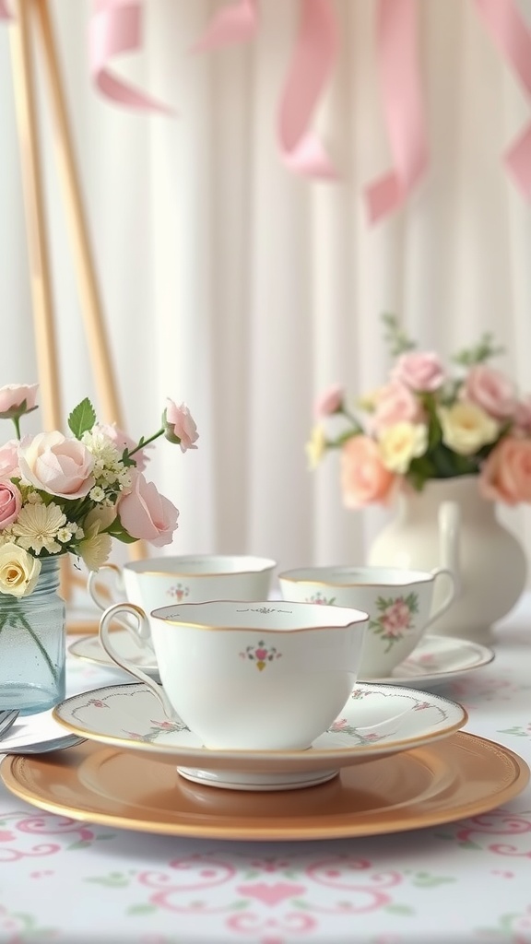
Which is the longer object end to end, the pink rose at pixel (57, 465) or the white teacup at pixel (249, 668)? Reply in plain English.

The white teacup is physically larger.

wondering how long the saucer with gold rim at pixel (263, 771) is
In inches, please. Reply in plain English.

6.8in end to end.

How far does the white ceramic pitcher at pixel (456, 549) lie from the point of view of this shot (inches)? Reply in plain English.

The white ceramic pitcher at pixel (456, 549) sits about 44.5in away.

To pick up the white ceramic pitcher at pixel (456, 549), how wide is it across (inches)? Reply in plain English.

Roughly 4.0in.

